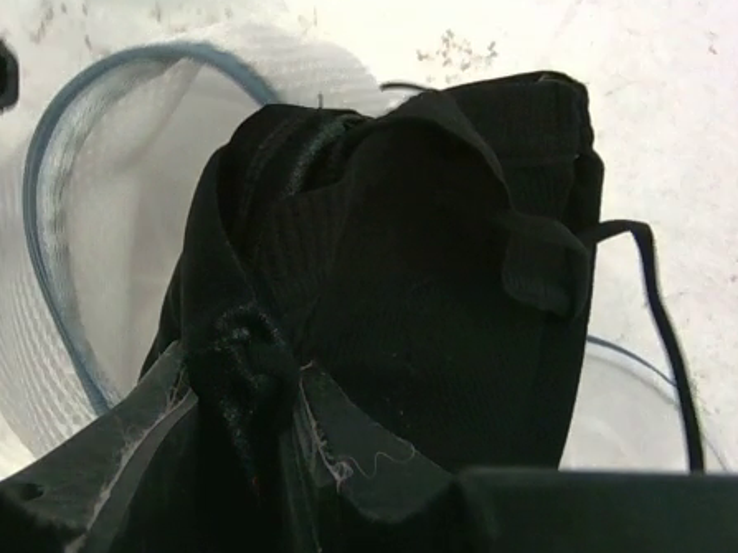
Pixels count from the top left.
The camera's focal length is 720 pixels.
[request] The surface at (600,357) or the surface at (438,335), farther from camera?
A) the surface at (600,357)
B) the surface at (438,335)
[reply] A) the surface at (600,357)
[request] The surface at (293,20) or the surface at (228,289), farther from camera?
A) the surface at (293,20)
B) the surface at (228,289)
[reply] A) the surface at (293,20)
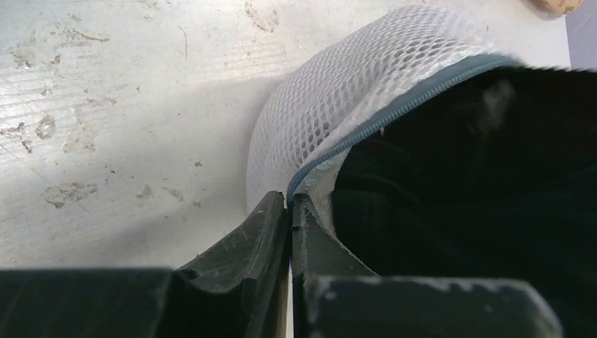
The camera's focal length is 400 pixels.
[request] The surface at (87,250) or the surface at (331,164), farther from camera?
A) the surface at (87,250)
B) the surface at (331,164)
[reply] A) the surface at (87,250)
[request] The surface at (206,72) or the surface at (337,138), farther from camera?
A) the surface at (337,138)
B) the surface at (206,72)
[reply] B) the surface at (206,72)
